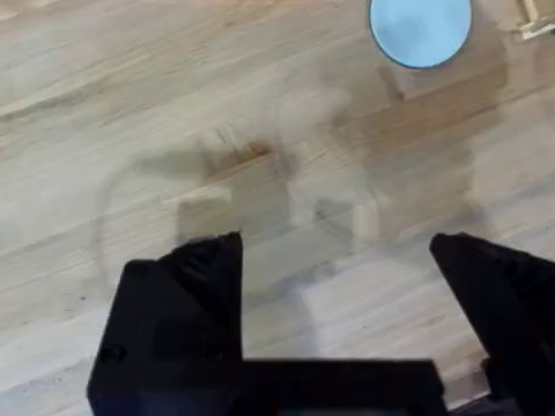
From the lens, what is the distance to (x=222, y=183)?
0.463 metres

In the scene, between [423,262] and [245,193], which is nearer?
[245,193]

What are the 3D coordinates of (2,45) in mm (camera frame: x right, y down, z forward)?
(-290, -172, 424)

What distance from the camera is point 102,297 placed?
44.6cm

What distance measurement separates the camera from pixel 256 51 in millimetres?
465

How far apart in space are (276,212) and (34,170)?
26.7 centimetres

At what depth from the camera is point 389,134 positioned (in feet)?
1.611

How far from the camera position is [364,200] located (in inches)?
19.25

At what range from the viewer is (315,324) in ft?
1.589

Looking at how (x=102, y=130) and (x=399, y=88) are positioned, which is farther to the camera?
(x=399, y=88)

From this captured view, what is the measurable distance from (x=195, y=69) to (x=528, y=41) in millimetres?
384

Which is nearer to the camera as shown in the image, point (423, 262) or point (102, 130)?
point (102, 130)

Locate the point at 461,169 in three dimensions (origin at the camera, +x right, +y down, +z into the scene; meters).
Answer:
(0.211, -0.045, 0.506)

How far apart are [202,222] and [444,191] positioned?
0.279 meters

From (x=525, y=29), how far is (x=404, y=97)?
5.93 inches

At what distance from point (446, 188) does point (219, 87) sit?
0.933ft

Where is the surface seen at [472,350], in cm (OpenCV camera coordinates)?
(22.8, 16.8, 51.4)

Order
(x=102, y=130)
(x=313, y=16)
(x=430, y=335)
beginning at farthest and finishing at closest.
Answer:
(x=430, y=335) → (x=313, y=16) → (x=102, y=130)

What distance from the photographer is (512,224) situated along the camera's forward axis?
51.7 cm

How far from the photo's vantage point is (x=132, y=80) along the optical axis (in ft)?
1.461

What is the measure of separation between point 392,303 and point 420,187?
5.38 inches

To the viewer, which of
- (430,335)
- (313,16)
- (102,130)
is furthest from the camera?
(430,335)

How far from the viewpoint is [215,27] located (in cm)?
45.8
